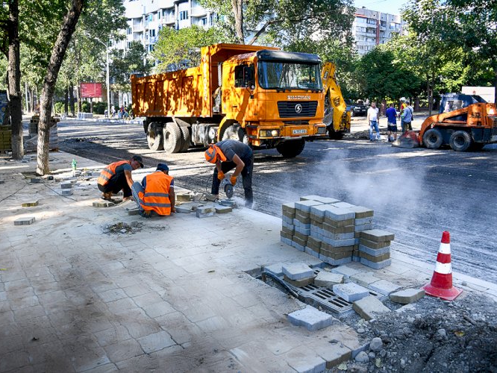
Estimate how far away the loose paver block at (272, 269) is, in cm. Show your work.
Edge pixels: (263, 269), (282, 269)
Real size ≈ 21.4 cm
Apparent size = 282 − 263 = 19 px
Focal length ≈ 460 px
Depth = focal length × real size ÷ apparent size = 460 × 21.4 ÷ 19 = 518.1 cm
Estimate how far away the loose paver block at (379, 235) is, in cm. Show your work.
Edge pixels: (360, 232), (393, 239)
Real size ≈ 39.0 cm
Apparent size = √((393 − 360)² + (239 − 232)²) = 34 px
Depth = focal length × real size ÷ apparent size = 460 × 39.0 ÷ 34 = 527.6 cm
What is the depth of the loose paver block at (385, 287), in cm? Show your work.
Edge pixels: (367, 286), (400, 287)
Real size ≈ 32.7 cm
Apparent size = √((400 − 367)² + (287 − 286)²) = 33 px
Depth = focal length × real size ÷ apparent size = 460 × 32.7 ÷ 33 = 455.8 cm
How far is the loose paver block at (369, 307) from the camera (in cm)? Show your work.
Edge pixels: (352, 303), (390, 311)
Real size ≈ 35.1 cm
Apparent size = √((390 − 352)² + (311 − 303)²) = 39 px
Depth = focal length × real size ÷ apparent size = 460 × 35.1 ÷ 39 = 414.0 cm
